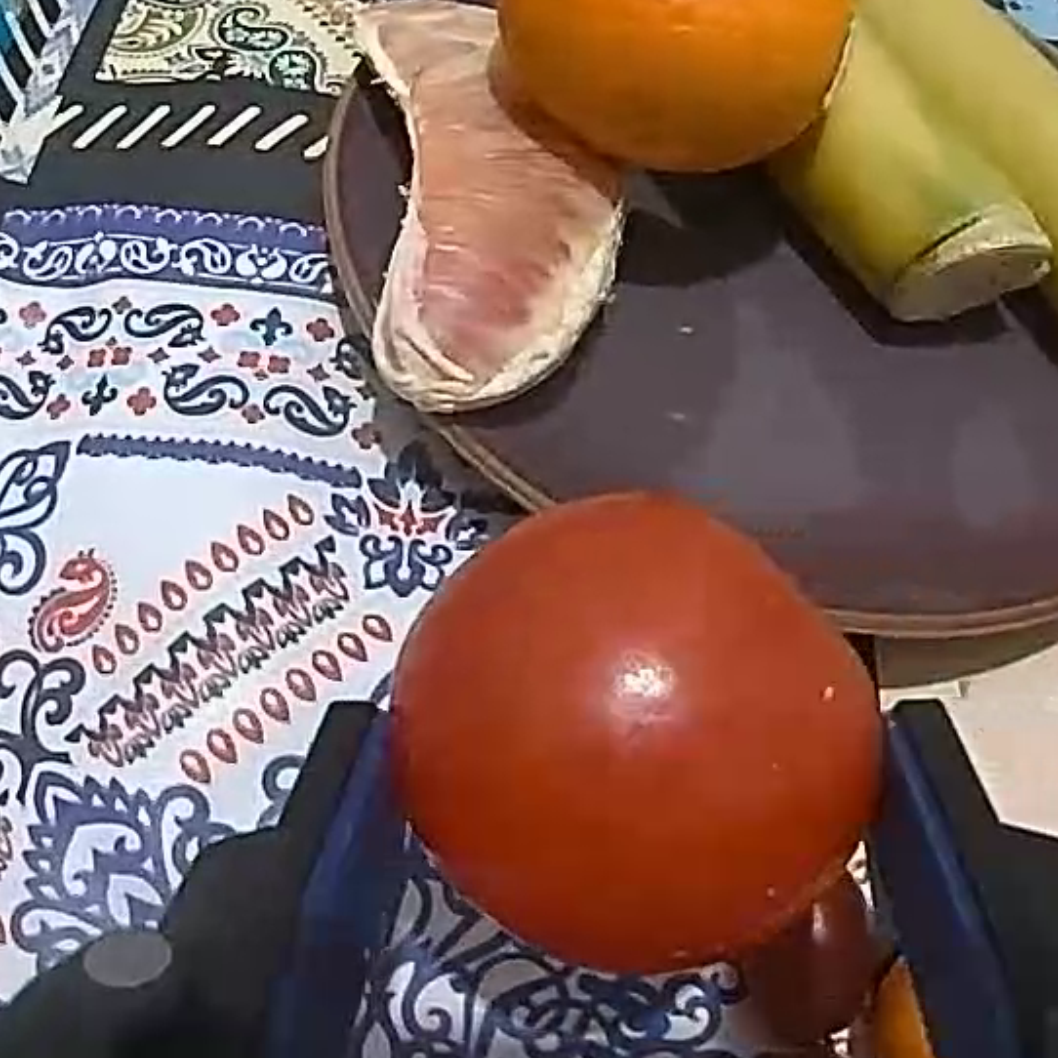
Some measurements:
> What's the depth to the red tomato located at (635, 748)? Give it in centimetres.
10.3
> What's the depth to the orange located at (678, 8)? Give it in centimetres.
18.6
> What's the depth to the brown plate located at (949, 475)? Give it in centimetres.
21.8
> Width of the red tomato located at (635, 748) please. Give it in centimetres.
4.3
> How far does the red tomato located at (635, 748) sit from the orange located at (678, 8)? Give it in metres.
0.126
